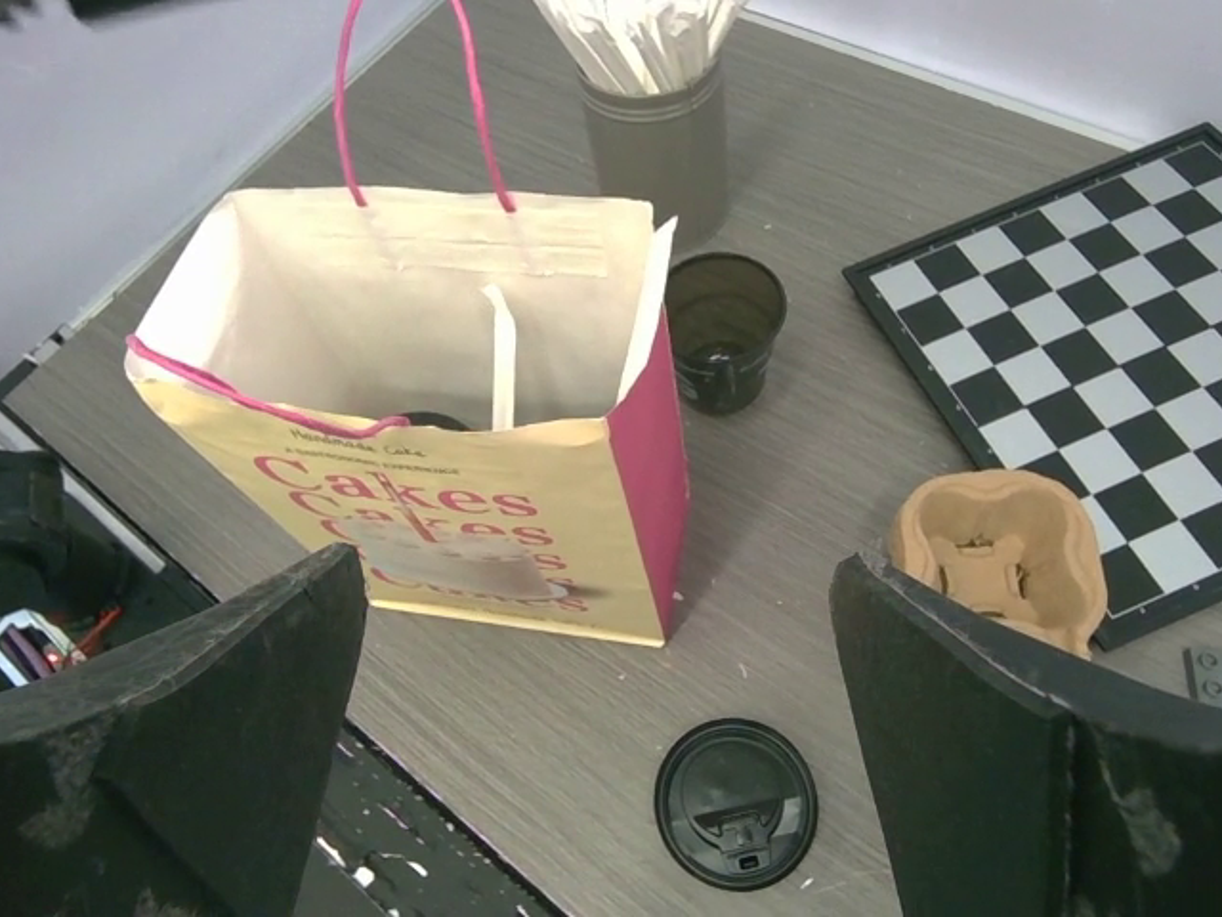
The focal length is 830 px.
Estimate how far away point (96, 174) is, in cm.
75.6
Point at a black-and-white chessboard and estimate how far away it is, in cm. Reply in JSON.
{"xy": [1165, 352], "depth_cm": 55.4}
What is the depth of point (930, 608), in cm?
11.0
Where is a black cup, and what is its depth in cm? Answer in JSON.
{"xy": [726, 295], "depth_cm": 57.3}
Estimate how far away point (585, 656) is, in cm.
54.1
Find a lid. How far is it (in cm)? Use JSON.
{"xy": [737, 801], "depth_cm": 47.6}
